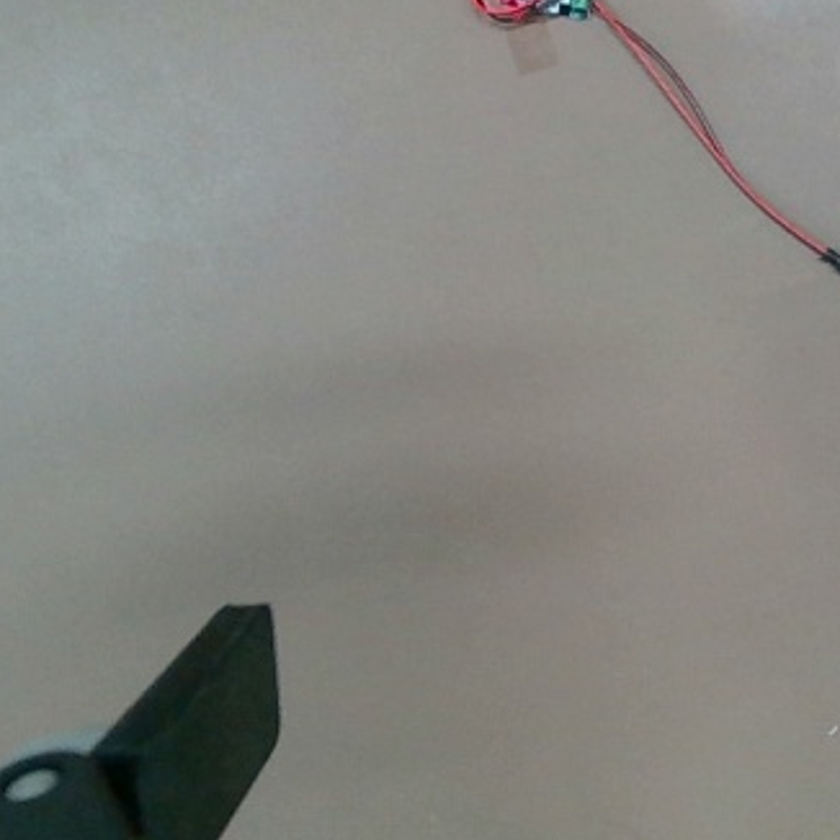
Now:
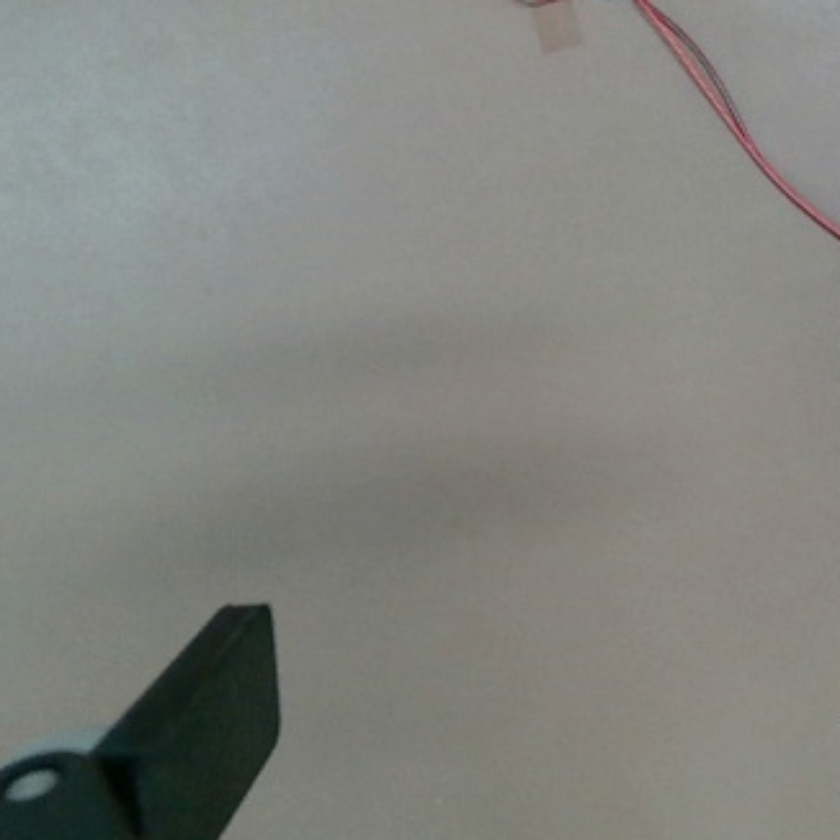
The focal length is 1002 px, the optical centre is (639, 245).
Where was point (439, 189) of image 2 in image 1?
[420, 210]
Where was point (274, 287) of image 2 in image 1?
[261, 310]
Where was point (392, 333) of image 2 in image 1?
[378, 353]
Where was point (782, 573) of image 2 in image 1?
[767, 582]
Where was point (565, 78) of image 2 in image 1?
[541, 99]
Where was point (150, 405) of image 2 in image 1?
[142, 429]
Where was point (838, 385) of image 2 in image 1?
[818, 394]
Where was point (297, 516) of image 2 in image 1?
[288, 536]
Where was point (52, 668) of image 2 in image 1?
[50, 692]
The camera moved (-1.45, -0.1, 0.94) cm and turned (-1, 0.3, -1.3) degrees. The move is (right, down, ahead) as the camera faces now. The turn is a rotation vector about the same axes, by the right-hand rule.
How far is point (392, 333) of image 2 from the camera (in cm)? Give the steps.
Match in image 1: (378, 353)
Lens distortion: small
With the camera's turn undone = (378, 353) rotated by (1, -0.3, 1.3) degrees = (371, 329)
Parallax in x = 371 - 392 = -21 px
Pixels from centre = 371 - 639 = -268 px
Depth = (focal length * move right - pixels from centre * move ahead) / parallax = (1002 * (-1.45) - (-268) * 0.94) / (-21) = (-1452.9 - (-251.92)) / (-21) = -1200.98 / (-21) = 57.2 cm
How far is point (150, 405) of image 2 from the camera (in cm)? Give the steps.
Match in image 1: (142, 429)
Lens distortion: small
With the camera's turn undone = (142, 429) rotated by (1, -0.3, 1.3) degrees = (133, 400)
Parallax in x = 133 - 150 = -17 px
Pixels from centre = 133 - 639 = -506 px
Depth = (focal length * move right - pixels from centre * move ahead) / parallax = (1002 * (-1.45) - (-506) * 0.94) / (-17) = (-1452.9 - (-475.64)) / (-17) = -977.26 / (-17) = 57.5 cm
